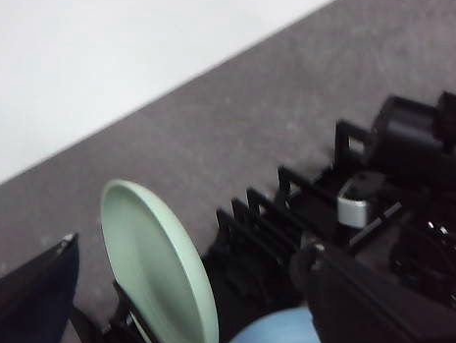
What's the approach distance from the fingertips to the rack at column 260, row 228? 0.323 metres.
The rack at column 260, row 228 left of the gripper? No.
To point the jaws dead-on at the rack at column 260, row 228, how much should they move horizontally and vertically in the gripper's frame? 0.076 metres right, 0.170 metres down.
